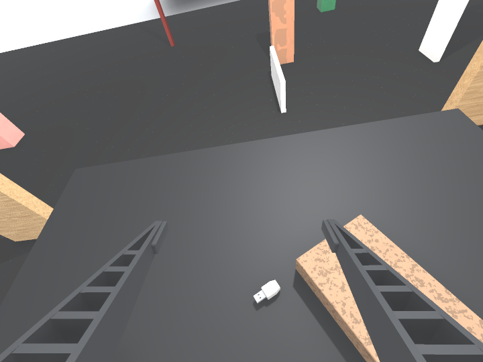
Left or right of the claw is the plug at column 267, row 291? Right
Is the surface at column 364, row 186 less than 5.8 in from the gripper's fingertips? No
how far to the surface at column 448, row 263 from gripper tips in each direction Right 8.8 in, down 4.9 in and forward 3.7 in
